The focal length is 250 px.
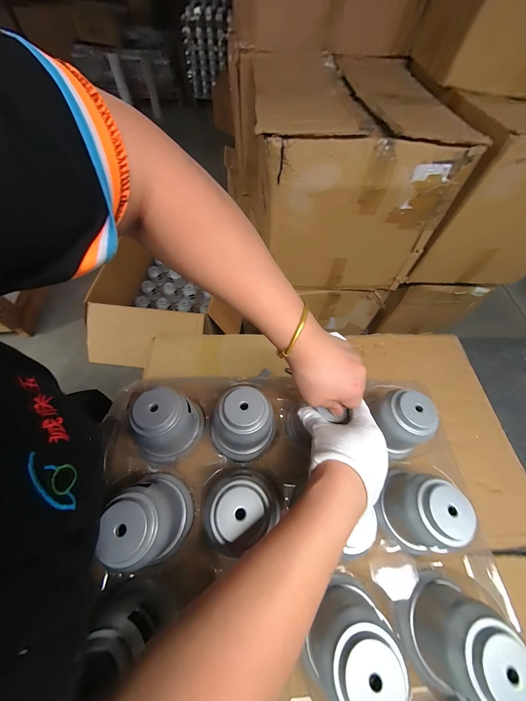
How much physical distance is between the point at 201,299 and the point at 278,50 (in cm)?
99.5

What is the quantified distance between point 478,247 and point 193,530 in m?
1.211

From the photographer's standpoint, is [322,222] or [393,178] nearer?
[393,178]

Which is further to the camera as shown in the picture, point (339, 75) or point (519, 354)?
point (339, 75)

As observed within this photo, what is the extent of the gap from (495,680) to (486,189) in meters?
1.049

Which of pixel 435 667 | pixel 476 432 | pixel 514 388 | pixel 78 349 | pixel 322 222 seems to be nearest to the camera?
pixel 435 667

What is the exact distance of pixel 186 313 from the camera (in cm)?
102.6

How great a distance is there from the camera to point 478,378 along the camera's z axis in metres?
0.531

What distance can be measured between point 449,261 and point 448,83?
53.3cm

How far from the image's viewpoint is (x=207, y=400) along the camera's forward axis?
349 millimetres

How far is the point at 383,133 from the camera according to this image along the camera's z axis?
553 millimetres

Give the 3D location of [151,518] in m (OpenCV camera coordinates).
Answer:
(-0.109, 0.165, 0.244)

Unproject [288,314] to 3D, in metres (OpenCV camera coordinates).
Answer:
(0.024, -0.033, 0.234)

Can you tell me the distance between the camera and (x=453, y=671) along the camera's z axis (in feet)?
0.698

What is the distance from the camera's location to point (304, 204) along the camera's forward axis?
66.9 centimetres

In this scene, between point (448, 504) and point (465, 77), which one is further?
point (465, 77)

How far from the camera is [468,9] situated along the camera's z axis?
0.693m

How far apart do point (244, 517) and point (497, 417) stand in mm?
552

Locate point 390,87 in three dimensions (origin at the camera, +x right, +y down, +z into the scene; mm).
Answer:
(397, -818, 788)

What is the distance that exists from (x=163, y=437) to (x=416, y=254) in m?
0.921

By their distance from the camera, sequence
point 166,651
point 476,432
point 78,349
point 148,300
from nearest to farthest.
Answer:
point 166,651
point 476,432
point 148,300
point 78,349

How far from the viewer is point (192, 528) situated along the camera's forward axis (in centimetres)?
29.8

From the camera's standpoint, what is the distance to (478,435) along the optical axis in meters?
0.481
